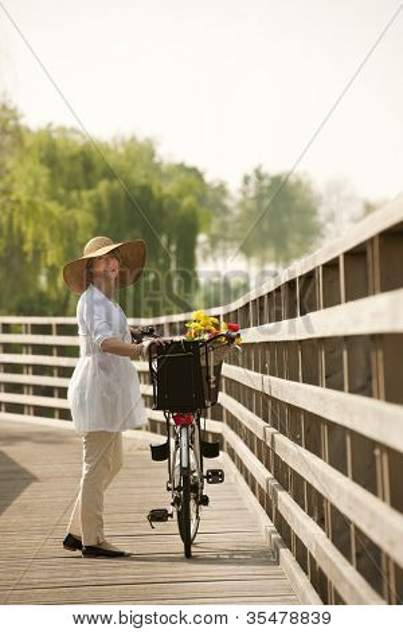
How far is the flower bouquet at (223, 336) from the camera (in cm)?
1232.0
